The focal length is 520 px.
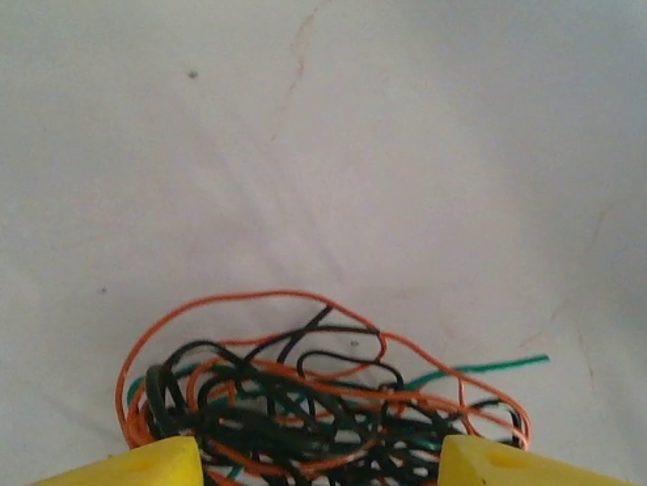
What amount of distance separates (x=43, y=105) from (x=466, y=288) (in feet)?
0.559

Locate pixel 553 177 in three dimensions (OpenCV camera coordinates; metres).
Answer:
(0.108, -0.030, 0.245)

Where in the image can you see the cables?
[312,409]

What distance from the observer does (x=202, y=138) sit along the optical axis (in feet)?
0.595

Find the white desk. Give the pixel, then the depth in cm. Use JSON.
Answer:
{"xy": [312, 129], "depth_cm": 19.9}

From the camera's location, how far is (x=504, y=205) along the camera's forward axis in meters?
0.231

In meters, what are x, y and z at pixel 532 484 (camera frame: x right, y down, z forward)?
(0.030, 0.034, 0.071)

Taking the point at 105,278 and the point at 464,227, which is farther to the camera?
the point at 464,227

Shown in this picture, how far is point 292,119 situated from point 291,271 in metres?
0.057

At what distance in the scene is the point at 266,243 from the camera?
18.5 centimetres

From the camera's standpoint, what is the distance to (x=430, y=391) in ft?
0.666

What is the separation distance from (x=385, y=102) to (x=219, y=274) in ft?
0.323

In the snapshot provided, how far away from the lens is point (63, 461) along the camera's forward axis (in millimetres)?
150

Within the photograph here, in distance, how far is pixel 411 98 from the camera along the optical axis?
0.219 metres

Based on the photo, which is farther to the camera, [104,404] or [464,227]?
[464,227]

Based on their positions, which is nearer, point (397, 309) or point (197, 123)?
point (197, 123)

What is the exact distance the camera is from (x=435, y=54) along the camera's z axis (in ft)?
0.744

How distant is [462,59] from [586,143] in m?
0.078

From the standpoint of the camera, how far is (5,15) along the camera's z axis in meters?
0.162
